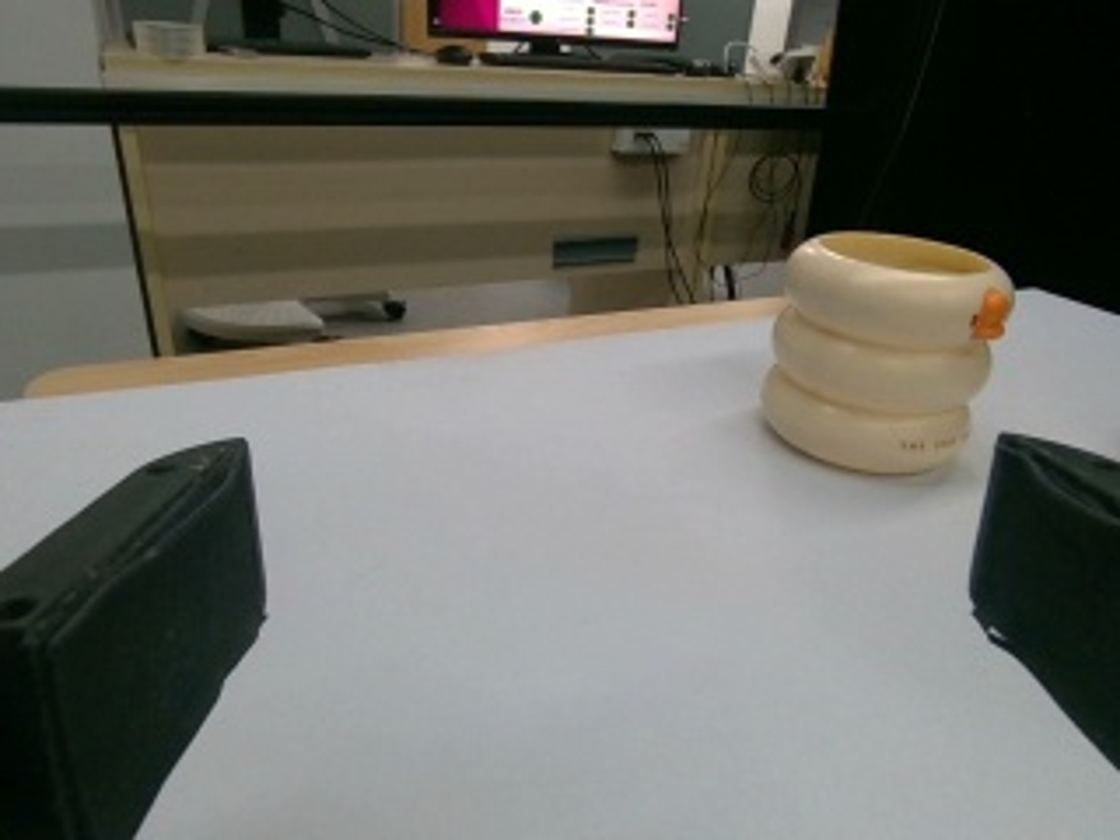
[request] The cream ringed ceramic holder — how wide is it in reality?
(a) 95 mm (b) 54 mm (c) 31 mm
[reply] a
